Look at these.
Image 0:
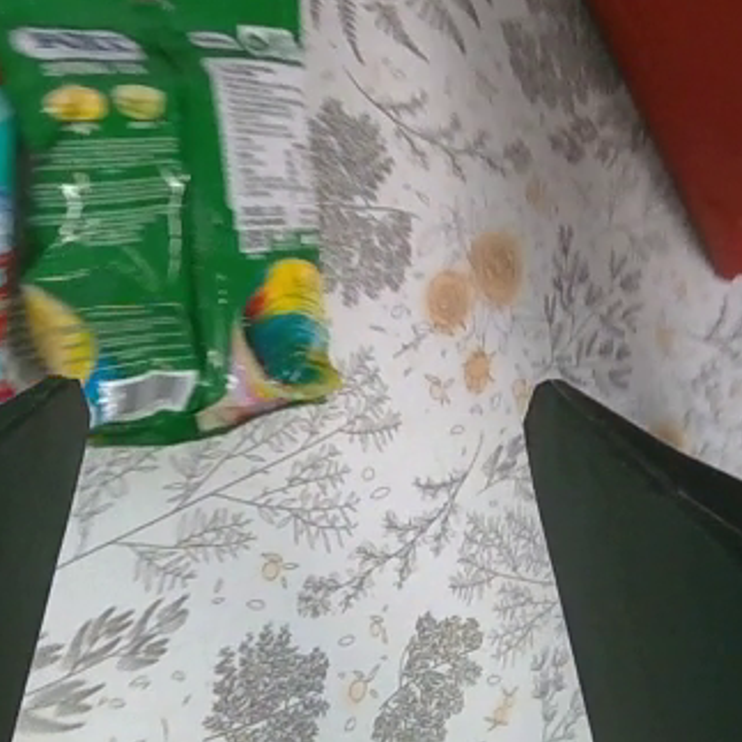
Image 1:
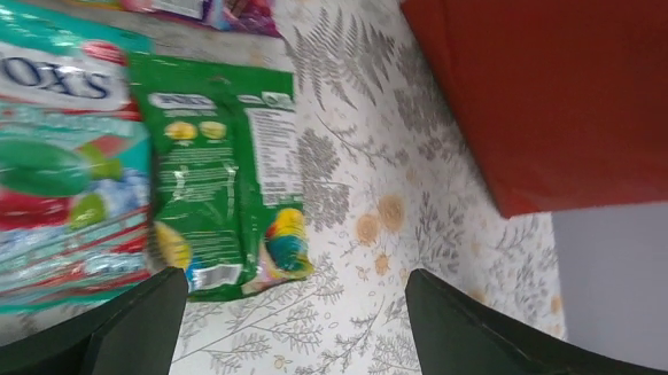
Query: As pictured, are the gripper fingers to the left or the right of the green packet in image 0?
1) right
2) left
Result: 1) right
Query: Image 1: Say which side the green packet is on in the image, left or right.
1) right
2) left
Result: 2) left
